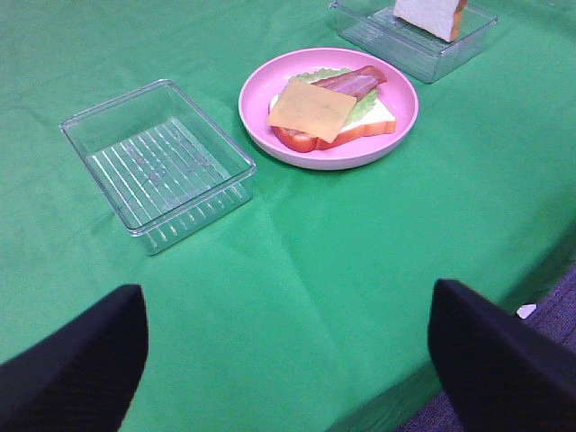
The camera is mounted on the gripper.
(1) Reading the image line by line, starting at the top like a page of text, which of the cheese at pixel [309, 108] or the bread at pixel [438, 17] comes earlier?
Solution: The bread.
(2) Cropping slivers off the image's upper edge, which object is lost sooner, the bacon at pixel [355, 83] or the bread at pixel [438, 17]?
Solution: The bread.
